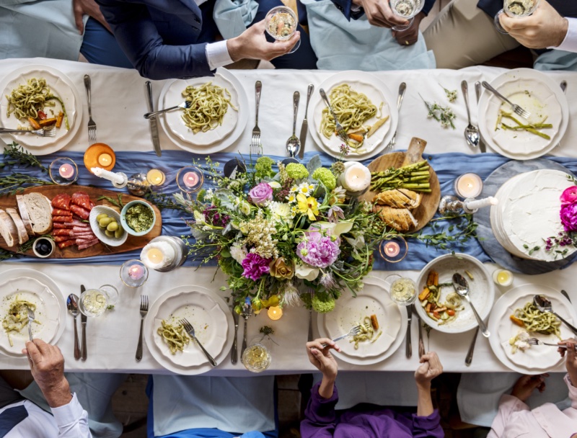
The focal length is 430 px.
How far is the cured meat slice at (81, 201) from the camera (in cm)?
179.2
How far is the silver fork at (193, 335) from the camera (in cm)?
181.1
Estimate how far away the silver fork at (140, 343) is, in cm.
183.6
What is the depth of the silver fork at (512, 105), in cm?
185.4
